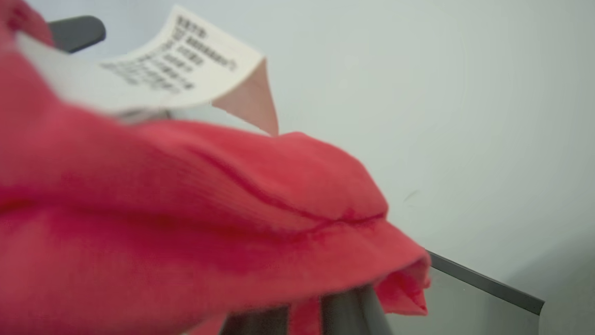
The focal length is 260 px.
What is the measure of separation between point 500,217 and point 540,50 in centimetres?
27.4

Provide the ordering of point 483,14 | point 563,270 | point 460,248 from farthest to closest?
1. point 460,248
2. point 563,270
3. point 483,14

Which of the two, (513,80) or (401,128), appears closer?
(513,80)

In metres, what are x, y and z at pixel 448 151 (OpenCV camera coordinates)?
(0.269, -0.029, 0.453)

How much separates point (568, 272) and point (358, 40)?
1.779ft

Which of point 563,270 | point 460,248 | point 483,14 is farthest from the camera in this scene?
point 460,248

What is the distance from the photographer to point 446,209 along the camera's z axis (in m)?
0.502

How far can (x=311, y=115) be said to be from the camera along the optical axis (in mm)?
612

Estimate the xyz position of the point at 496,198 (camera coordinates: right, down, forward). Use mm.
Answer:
(345, 54, 437)

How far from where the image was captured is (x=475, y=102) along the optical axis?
1.295ft

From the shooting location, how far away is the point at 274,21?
0.562 metres

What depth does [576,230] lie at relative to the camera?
379mm

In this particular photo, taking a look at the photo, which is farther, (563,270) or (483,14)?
(563,270)

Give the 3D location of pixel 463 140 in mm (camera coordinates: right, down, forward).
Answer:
(281, -46, 430)

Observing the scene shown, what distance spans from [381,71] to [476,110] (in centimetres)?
16.9

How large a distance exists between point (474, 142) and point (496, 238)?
0.636 feet

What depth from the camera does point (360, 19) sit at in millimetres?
448

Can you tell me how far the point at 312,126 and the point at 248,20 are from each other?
294 millimetres

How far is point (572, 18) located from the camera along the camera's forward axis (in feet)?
0.948

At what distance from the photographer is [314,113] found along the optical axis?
0.608 m

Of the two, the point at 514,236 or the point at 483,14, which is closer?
the point at 483,14

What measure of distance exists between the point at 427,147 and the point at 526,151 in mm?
142

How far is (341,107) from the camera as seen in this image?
554 mm
